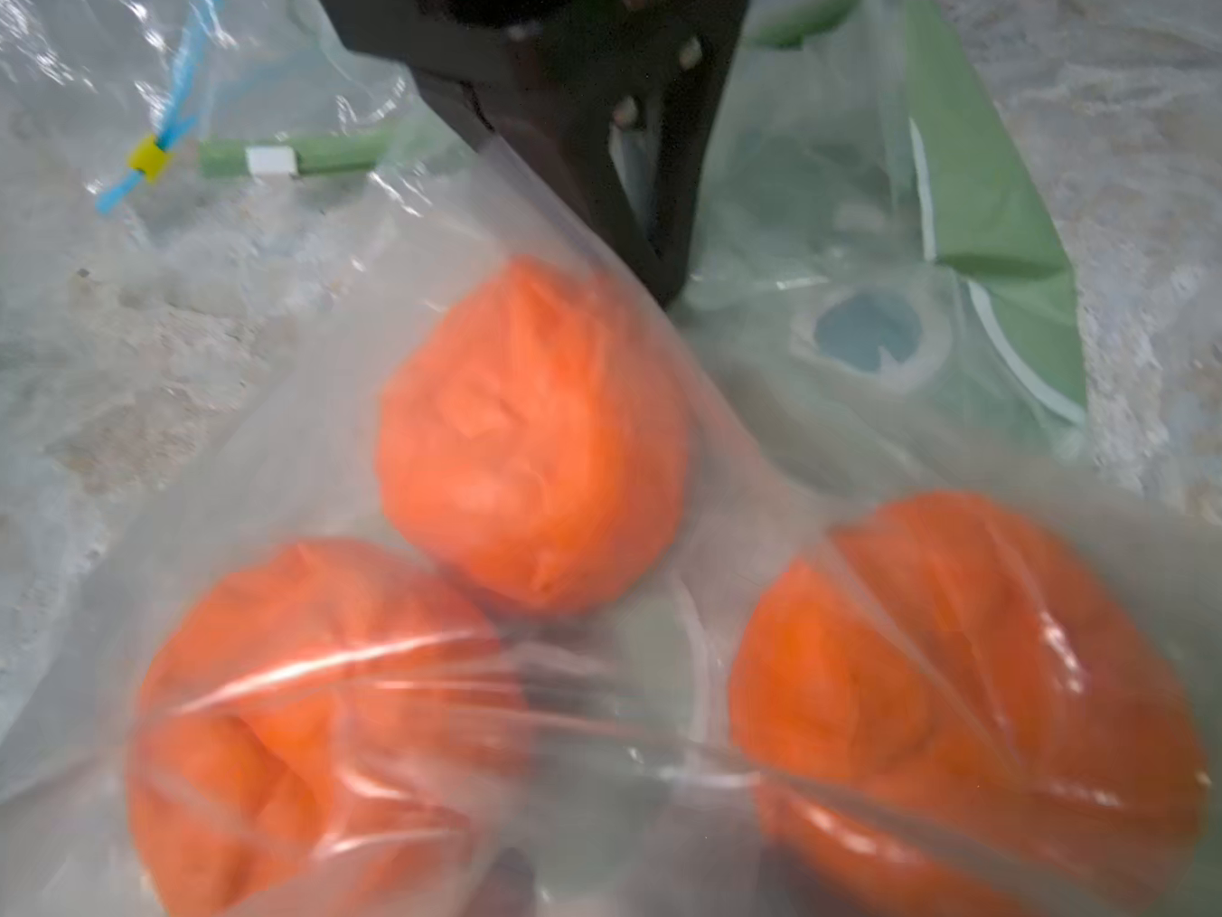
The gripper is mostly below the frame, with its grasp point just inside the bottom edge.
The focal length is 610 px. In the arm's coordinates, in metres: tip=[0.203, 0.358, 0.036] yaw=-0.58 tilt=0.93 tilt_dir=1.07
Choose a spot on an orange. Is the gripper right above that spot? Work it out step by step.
Orange: at (534, 413)
Spot straight below the gripper: (652, 874)
Offset right in the image ≈ -0.021 m
Offset up in the image ≈ 0.079 m
Image right, in the arm's axes = (cos(yaw), sin(yaw)) = (cos(-0.58), sin(-0.58)) = (0.836, -0.548)
Image up, in the arm's axes = (-sin(yaw), cos(yaw)) = (0.548, 0.836)
Move = offset right · image right + offset up · image up = -0.021 · (0.836, -0.548) + 0.079 · (0.548, 0.836) = (0.026, 0.078) m
Goal = tip + move = (0.203, 0.358) + (0.026, 0.078) = (0.229, 0.436) m
Distance to move = √(0.026² + 0.078²) = 0.082 m
Lined up (within 0.02 m)? 0.082 ≥ 0.02, so no
